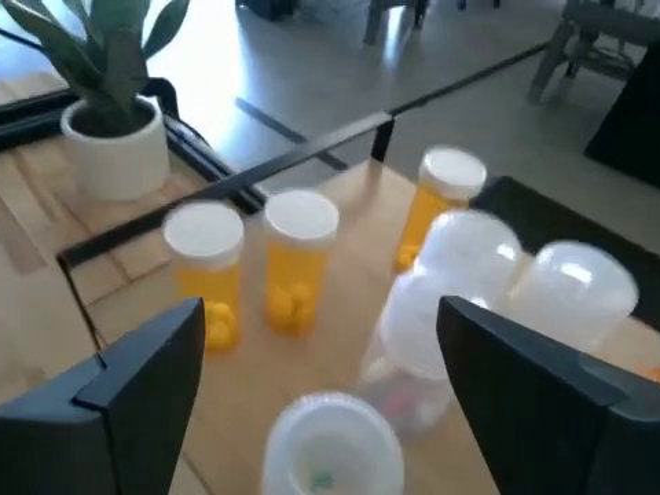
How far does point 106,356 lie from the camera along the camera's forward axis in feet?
0.232

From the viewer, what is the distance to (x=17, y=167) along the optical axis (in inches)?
18.76

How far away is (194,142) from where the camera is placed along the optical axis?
1.716ft

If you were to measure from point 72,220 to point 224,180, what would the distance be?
0.301 metres

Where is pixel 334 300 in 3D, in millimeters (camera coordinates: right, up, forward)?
(2, -25, 211)

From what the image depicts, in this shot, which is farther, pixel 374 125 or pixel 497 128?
pixel 497 128

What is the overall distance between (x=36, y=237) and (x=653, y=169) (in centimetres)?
250.8

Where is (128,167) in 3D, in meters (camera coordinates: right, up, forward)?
(-0.203, 0.081, 0.436)

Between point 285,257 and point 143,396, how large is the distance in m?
0.094

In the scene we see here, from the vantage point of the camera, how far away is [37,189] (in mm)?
455

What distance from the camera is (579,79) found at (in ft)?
10.088

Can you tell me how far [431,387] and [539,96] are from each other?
3080mm

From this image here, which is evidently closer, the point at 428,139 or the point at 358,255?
the point at 358,255

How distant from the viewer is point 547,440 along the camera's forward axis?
7.4cm

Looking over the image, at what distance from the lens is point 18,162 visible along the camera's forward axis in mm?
483

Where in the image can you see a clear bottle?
(327, 440)

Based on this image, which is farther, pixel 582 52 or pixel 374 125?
pixel 582 52

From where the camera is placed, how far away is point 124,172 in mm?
438
